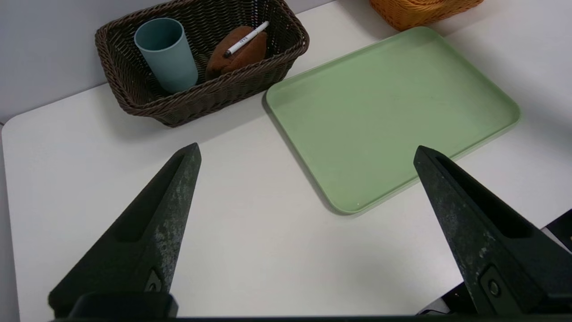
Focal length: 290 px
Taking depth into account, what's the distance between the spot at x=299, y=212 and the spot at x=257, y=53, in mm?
269 mm.
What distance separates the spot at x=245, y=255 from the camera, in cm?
39.6 cm.
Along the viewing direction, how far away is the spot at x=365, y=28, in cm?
60.0 cm.
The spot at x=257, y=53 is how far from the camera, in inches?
18.9 in.
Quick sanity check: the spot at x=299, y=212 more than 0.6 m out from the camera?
No.
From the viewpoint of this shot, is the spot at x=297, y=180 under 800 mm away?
Yes.
